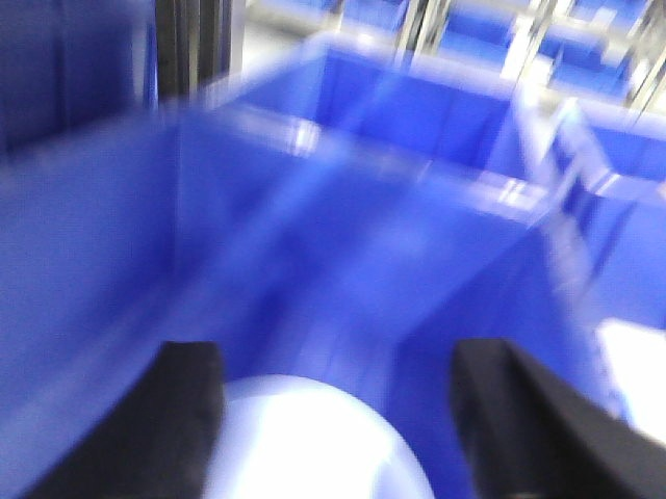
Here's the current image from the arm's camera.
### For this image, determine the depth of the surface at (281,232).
It's roughly 47 centimeters from the lens.

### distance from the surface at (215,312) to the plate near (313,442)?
They're about 18 centimeters apart.

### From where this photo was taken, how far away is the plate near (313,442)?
Around 35 centimeters.

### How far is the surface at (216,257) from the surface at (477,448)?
Roughly 44 centimeters in a straight line.

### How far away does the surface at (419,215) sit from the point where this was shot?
I'd estimate 43 centimeters.

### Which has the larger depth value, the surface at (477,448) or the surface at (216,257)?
I'd go with the surface at (216,257).

